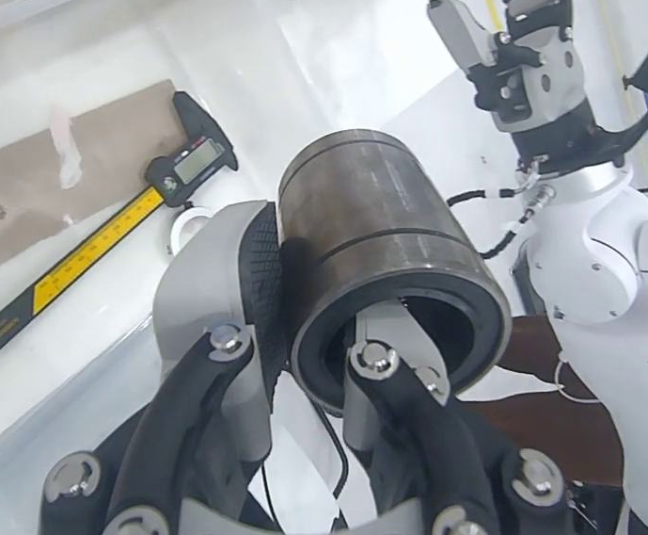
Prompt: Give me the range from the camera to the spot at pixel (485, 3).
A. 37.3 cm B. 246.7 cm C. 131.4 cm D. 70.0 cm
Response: B

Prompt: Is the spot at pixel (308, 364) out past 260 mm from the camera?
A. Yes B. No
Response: B

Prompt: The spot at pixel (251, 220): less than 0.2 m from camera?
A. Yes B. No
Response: A

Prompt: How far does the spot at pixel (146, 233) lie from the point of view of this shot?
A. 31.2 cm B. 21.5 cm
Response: A

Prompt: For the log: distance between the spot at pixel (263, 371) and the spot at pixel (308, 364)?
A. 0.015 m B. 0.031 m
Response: A

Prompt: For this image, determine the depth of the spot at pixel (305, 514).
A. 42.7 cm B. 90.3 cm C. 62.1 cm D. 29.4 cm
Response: B

